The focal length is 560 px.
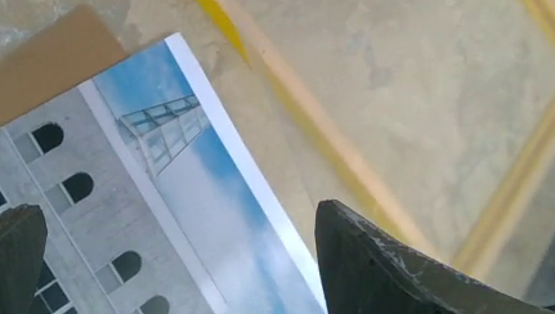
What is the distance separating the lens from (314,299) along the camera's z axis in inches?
16.78

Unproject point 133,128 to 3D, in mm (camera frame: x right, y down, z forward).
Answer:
(-98, -20, 366)

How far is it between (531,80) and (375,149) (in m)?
0.23

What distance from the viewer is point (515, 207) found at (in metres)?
0.56

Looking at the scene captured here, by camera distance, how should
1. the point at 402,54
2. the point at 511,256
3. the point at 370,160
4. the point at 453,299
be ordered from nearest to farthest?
the point at 453,299 → the point at 370,160 → the point at 402,54 → the point at 511,256

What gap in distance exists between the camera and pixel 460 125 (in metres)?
0.54

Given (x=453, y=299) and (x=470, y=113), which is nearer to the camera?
(x=453, y=299)

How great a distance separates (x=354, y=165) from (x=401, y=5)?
0.17 metres

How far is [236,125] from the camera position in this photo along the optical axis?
0.41 metres

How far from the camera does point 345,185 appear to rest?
460mm

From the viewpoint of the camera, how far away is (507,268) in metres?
0.55

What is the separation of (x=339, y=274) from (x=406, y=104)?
15.60 inches

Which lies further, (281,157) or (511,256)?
(511,256)

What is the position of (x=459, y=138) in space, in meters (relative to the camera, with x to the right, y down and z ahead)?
(0.165, -0.019, 0.535)

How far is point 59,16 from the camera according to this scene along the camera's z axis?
1.155 ft

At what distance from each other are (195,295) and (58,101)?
15.8 centimetres

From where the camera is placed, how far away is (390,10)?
51.2cm

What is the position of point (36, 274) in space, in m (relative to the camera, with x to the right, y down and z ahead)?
(-0.061, 0.030, 0.135)

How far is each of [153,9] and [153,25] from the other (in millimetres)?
12

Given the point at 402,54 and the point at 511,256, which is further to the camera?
the point at 511,256

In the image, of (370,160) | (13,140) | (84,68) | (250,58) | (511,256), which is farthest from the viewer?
(511,256)

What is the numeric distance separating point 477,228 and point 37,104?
39.6cm

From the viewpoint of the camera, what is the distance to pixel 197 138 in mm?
391
